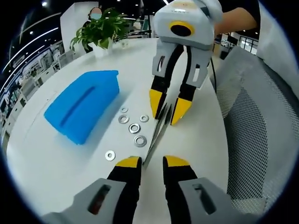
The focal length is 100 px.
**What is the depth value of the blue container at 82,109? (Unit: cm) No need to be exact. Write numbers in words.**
twelve centimetres

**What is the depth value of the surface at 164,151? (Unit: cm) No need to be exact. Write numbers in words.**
thirteen centimetres

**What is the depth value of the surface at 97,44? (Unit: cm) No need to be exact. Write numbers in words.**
forty-one centimetres

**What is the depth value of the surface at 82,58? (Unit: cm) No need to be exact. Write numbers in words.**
sixty-six centimetres

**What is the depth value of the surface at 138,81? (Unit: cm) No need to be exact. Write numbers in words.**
twenty-six centimetres

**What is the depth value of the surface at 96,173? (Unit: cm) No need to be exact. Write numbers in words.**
ten centimetres

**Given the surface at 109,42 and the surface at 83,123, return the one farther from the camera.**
the surface at 109,42

